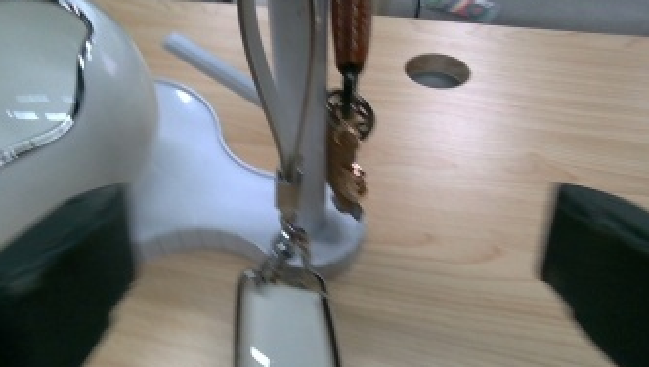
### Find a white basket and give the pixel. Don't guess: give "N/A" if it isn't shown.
N/A

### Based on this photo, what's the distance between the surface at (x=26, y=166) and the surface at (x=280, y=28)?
0.100 meters

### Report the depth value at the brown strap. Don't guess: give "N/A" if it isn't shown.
0.129 meters

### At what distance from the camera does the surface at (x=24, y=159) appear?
0.140 meters

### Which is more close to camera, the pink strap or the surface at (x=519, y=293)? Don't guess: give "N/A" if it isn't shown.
N/A

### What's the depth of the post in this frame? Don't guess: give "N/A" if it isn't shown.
0.142 meters

